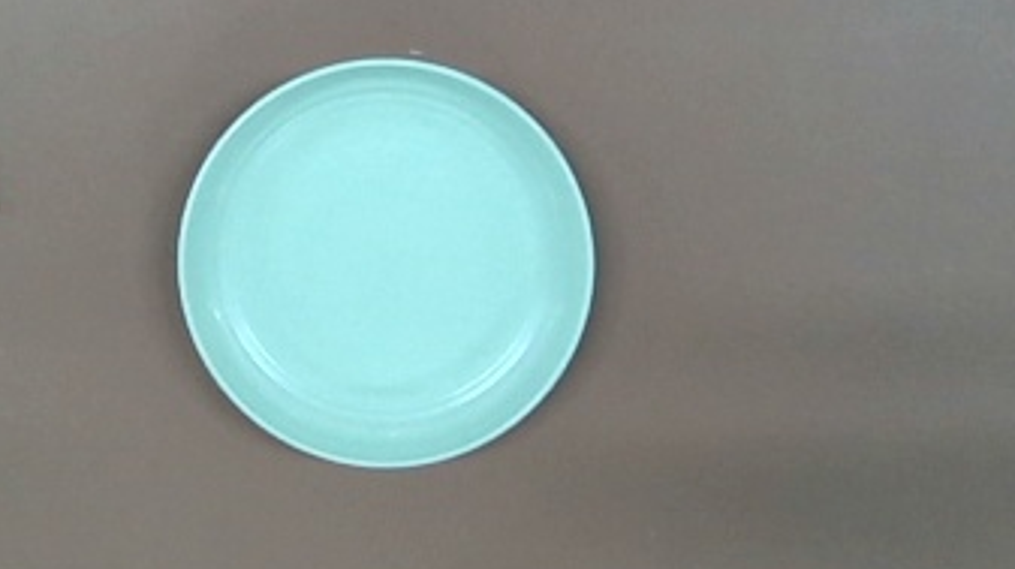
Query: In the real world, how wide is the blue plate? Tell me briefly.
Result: The physical width of the blue plate comes out to 19.7 centimetres.
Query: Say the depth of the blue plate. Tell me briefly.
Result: In this image, the depth of the blue plate is roughly 57.4 centimetres.
